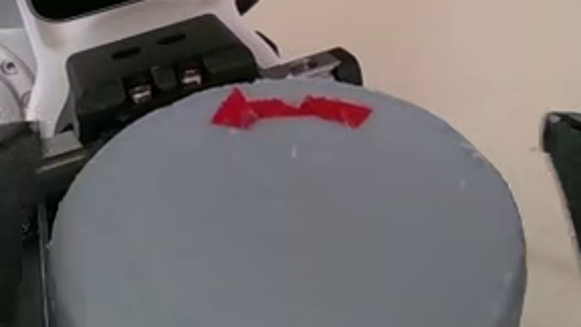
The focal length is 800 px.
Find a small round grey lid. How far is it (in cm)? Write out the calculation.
Position in the image: (291, 291)
Endpoints: (53, 281), (523, 281)
Apparent size = 523 - 53 = 470 px
Physical size ~ 4.6 cm
Depth = focal length * physical size / apparent size = 800 * 4.6 / 470 = 7.8 cm
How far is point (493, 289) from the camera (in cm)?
7.5
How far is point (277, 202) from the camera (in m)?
0.09
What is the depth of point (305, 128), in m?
0.09
